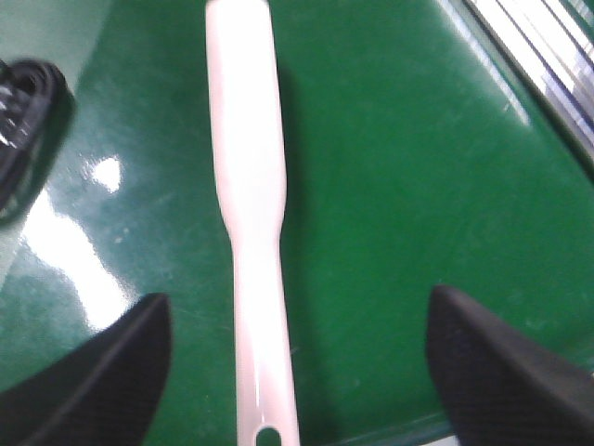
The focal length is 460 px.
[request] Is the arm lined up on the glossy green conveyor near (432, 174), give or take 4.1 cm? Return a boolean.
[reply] false
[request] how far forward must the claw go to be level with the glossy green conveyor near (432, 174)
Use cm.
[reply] Something like 21.1 cm.
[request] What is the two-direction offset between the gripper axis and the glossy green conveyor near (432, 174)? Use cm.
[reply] Go 9.8 cm right and 2.5 cm down.
